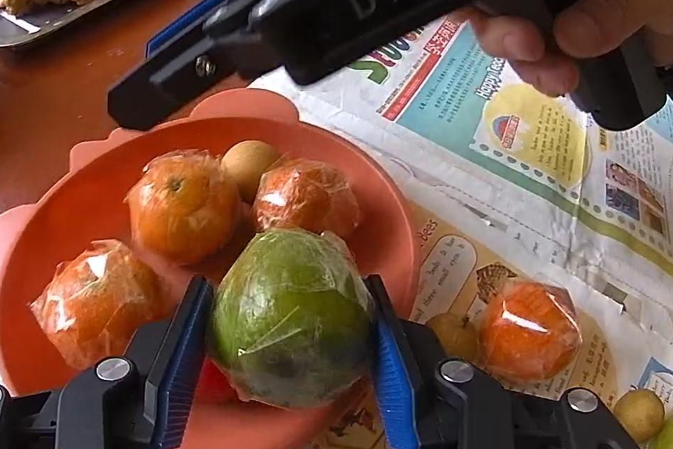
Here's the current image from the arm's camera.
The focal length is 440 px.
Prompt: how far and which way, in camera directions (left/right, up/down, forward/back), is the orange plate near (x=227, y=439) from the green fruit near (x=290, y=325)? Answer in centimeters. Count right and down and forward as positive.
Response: (-1.8, 4.7, 2.7)

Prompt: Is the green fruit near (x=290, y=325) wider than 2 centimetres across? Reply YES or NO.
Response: YES

